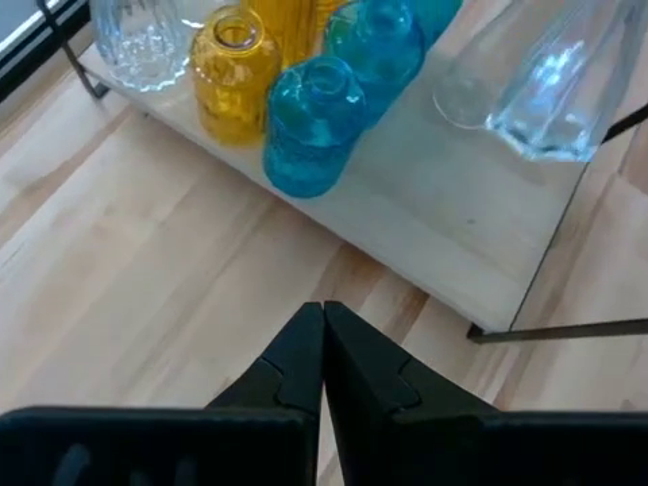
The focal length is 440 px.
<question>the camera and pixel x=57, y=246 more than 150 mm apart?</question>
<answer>yep</answer>
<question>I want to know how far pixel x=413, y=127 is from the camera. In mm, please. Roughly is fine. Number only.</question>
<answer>375</answer>
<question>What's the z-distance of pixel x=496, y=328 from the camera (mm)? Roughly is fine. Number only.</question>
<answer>340</answer>
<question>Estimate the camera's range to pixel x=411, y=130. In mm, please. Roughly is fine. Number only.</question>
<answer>374</answer>
